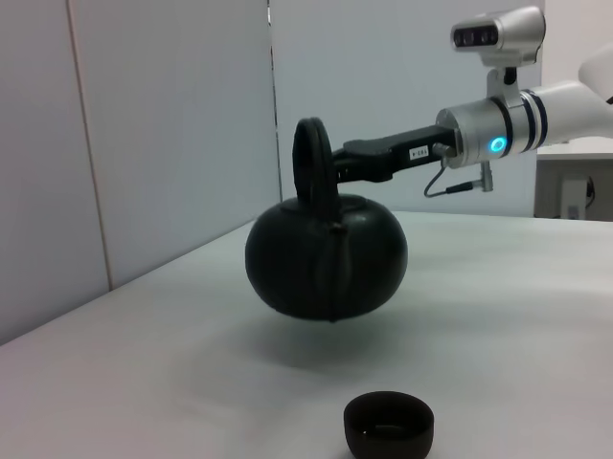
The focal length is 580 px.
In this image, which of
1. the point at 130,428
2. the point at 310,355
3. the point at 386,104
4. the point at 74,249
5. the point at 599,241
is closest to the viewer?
the point at 130,428

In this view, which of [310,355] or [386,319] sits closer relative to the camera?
[310,355]

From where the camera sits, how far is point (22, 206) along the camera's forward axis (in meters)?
0.542

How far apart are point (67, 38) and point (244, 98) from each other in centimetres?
32.1

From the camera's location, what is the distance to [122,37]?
2.086ft

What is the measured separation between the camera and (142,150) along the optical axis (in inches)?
26.54

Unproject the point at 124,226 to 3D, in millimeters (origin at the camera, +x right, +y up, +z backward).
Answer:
(-198, 6, -658)

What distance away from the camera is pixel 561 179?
171.1cm

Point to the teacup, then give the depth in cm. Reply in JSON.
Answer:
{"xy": [389, 426], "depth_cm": 35.6}

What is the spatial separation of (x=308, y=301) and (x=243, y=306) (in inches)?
6.94

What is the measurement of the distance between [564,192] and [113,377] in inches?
61.34

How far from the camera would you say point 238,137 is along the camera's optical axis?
853 mm

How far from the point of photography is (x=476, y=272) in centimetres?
62.8

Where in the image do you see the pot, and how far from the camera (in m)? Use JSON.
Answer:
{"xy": [326, 258], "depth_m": 0.403}

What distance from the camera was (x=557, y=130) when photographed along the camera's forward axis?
0.476m

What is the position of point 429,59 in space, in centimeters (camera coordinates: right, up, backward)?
(18.3, 24.5, -83.2)

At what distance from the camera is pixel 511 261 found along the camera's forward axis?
25.78 inches

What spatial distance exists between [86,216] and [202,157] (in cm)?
20.9

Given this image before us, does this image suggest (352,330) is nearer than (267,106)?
Yes
